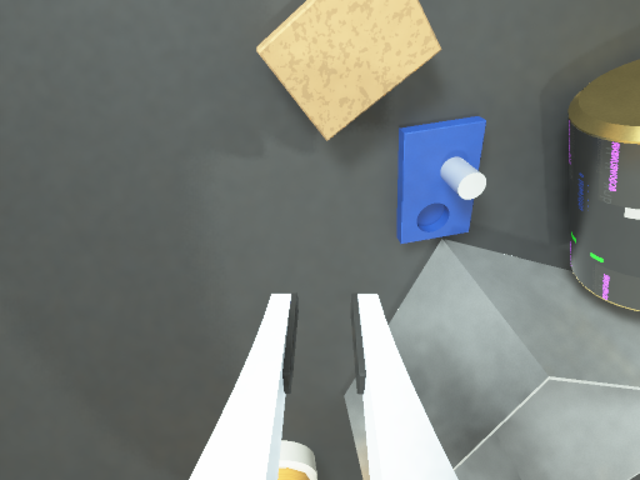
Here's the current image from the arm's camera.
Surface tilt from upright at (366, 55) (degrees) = 90
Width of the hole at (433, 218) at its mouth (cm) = 2
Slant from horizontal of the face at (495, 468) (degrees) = 90
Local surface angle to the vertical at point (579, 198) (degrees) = 10
